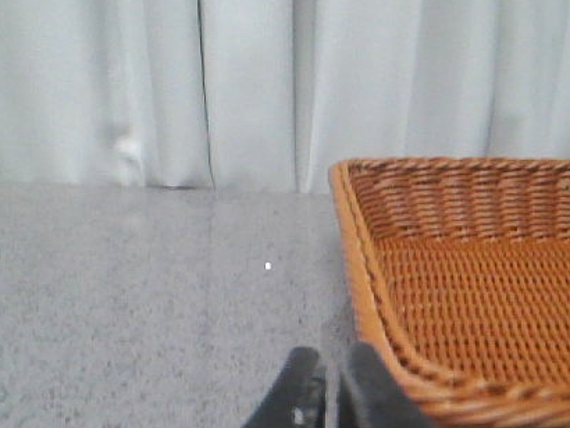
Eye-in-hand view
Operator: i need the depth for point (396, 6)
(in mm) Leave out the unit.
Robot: 602
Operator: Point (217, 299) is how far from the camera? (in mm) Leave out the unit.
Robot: 428
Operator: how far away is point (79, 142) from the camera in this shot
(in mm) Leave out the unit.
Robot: 663
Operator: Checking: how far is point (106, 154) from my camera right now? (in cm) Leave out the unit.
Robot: 66.6
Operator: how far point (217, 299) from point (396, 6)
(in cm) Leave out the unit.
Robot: 32.4
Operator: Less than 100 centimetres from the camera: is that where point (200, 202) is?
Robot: yep
